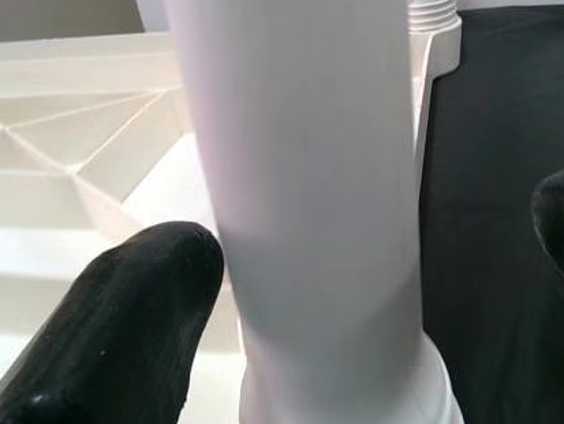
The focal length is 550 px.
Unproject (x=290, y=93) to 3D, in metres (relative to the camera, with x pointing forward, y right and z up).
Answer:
(0.077, 0.001, 0.017)

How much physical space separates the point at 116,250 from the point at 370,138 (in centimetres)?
4.1

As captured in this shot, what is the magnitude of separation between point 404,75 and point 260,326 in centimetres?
5.1

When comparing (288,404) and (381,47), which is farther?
(288,404)

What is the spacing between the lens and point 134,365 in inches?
2.76

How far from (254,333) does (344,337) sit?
18 mm

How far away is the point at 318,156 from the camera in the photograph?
81 mm

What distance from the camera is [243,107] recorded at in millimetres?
80

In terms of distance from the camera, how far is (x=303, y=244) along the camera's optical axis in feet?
0.290

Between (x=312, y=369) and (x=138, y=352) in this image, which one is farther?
(x=312, y=369)

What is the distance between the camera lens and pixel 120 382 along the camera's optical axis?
68 millimetres

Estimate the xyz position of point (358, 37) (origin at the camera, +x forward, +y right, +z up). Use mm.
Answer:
(73, 10, 24)

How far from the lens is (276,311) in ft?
0.317

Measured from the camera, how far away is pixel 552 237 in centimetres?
9.0

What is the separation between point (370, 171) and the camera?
0.273ft

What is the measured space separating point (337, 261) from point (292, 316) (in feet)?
0.044

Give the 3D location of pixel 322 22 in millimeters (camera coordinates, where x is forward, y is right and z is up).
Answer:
(72, 5, 25)

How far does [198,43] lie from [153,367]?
0.144ft

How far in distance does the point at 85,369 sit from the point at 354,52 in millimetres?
51

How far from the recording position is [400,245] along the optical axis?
0.298 feet

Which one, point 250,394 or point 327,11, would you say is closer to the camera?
point 327,11
